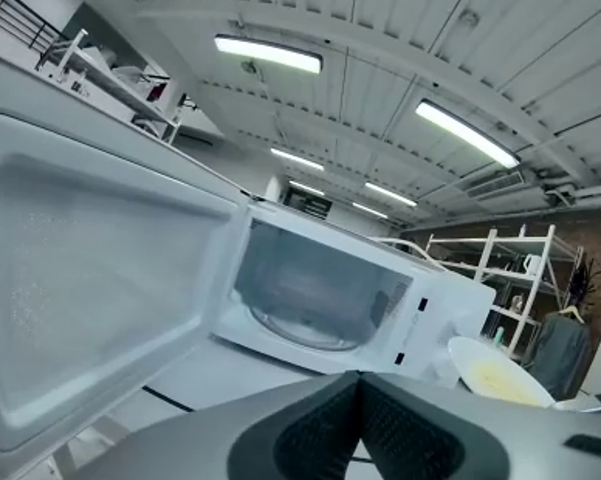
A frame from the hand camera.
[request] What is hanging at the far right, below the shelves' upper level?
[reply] A dark garment on a hanger.
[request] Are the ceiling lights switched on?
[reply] Yes, the long ceiling lights are glowing.
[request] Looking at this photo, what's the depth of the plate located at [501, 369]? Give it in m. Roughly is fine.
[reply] That's 0.2m.
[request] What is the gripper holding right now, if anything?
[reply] Nothing that can be seen.
